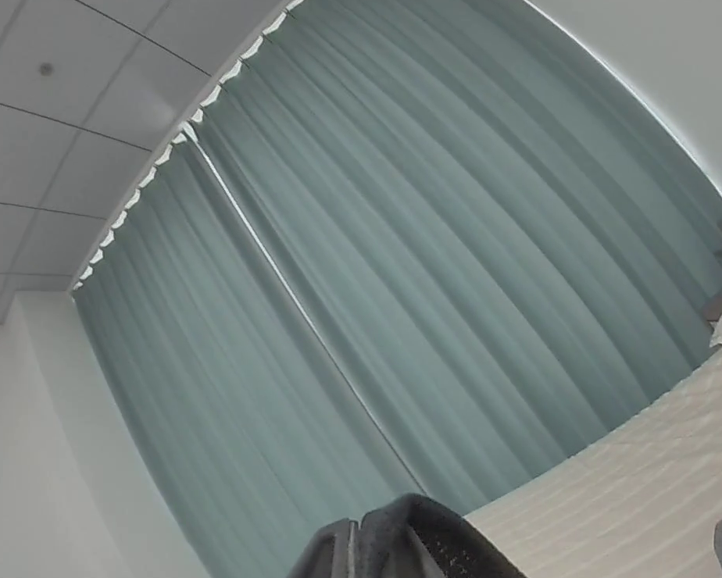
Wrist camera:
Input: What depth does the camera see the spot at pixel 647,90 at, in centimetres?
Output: Its depth is about 126.4cm.
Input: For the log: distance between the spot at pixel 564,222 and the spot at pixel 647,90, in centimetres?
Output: It's about 61.0cm.
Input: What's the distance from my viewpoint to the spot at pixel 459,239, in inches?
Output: Roughly 65.2in.
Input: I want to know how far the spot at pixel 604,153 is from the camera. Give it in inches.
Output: About 56.6in.
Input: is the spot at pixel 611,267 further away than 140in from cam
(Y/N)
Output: N
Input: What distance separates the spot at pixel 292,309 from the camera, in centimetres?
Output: About 196.1cm.
